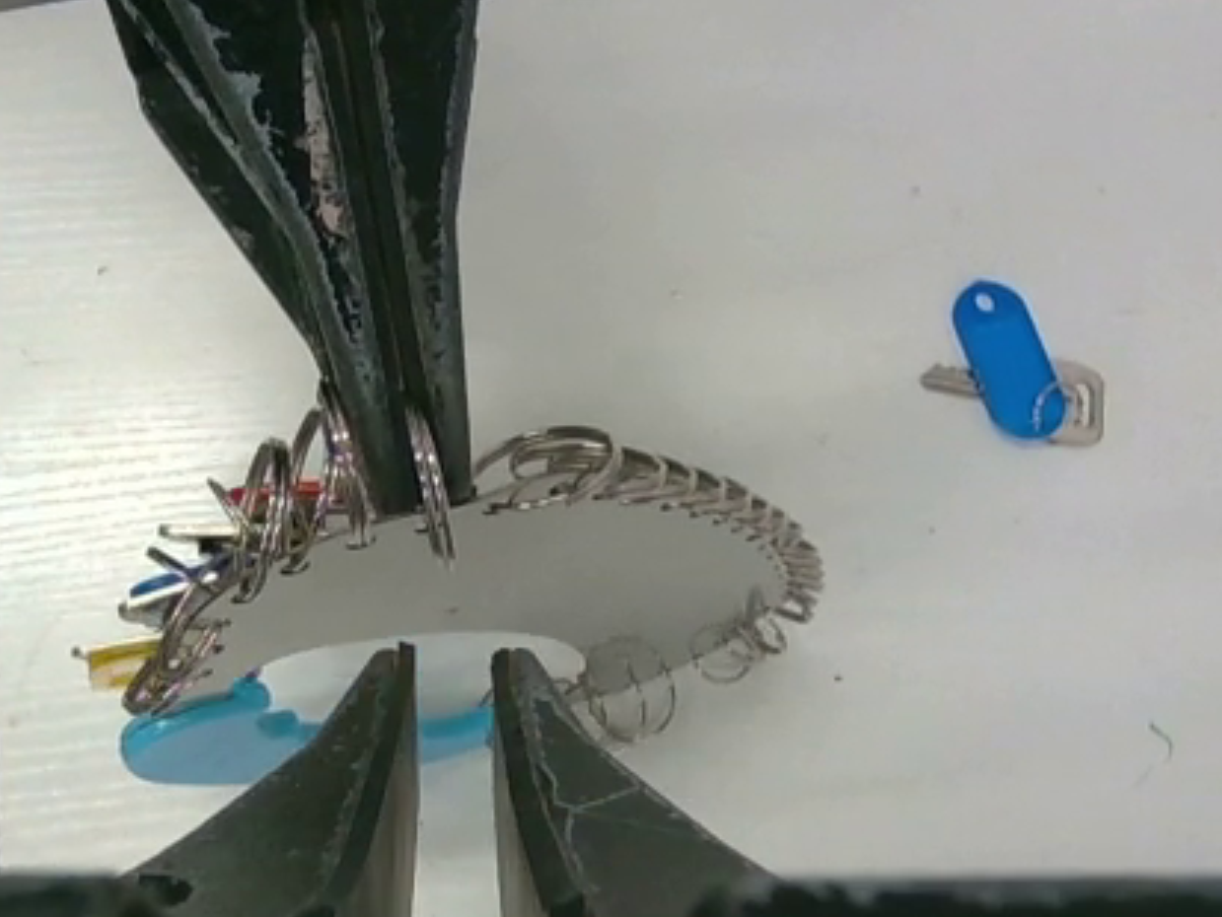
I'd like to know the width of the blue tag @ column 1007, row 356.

21 mm

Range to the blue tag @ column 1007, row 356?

323 mm

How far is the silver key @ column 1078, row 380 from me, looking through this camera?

328 mm

